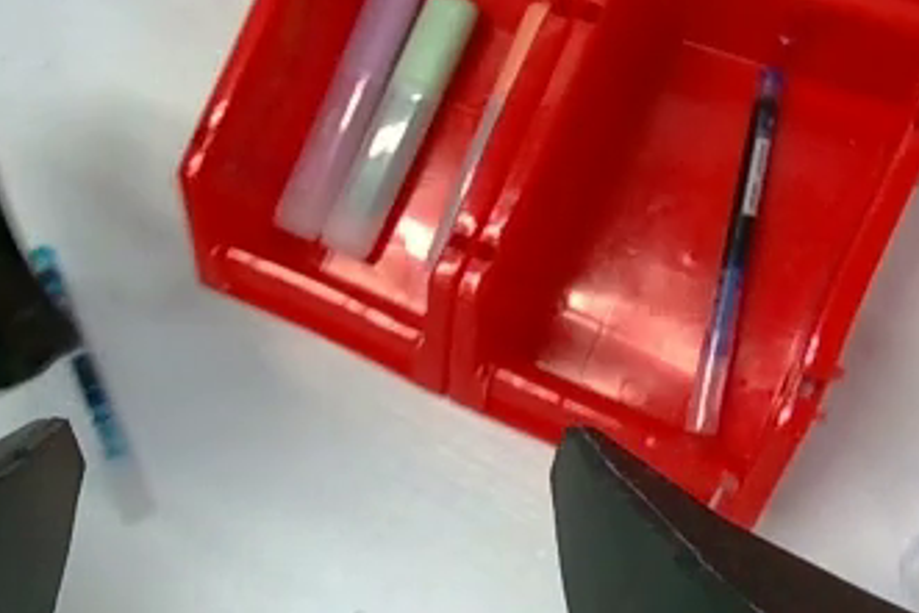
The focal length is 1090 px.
Which way is the thin dark pen at pixel (x=737, y=248) from the fingertips, left or right, and how far?
a. left: 14.8 centimetres
b. right: 14.8 centimetres
Answer: b
Tell me the along-axis distance from the gripper's tips to the thin dark pen at pixel (x=737, y=248).
a. 19.8 centimetres
b. 11.0 centimetres
c. 6.1 centimetres
d. 35.7 centimetres
Answer: a
